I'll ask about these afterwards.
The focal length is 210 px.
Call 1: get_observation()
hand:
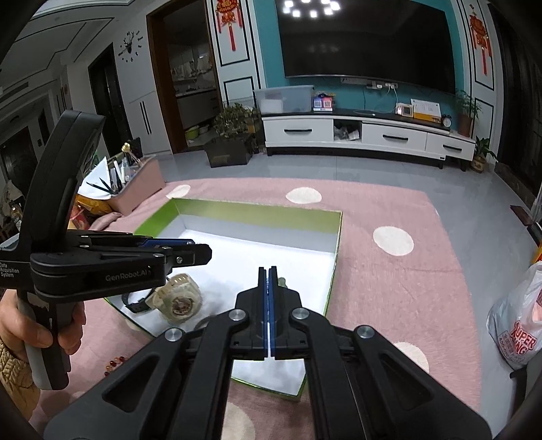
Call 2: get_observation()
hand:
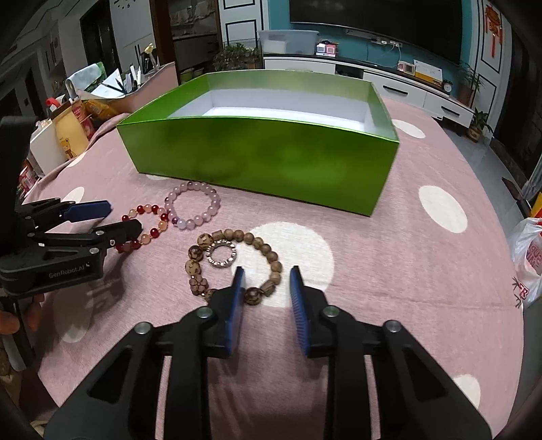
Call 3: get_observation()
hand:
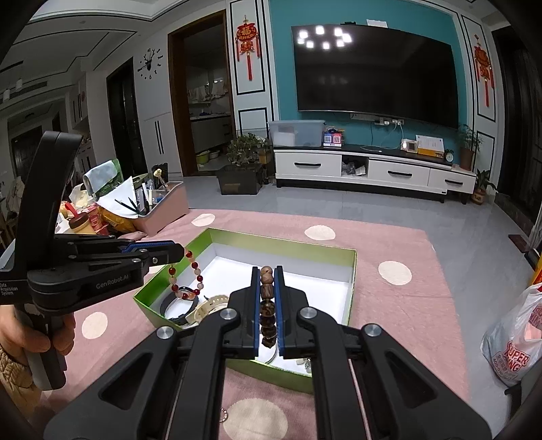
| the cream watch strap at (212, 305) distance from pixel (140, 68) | 135.6 inches. |
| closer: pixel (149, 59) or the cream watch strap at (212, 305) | The cream watch strap at (212, 305). |
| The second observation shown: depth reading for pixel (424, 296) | 4.5 inches. |
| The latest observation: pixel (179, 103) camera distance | 89.7 inches. |
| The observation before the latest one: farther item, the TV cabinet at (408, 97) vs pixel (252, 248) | The TV cabinet at (408, 97). |
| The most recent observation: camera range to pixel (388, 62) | 49.5 inches. |
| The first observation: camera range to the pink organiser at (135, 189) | 18.9 inches. |
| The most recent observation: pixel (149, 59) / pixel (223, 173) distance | 88.3 inches. |
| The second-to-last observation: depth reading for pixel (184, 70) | 94.4 inches. |
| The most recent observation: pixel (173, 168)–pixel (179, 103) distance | 36.8 inches. |
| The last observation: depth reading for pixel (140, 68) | 79.5 inches. |
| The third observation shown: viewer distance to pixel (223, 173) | 74.0 inches. |
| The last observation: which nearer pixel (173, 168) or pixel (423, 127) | Pixel (423, 127). |
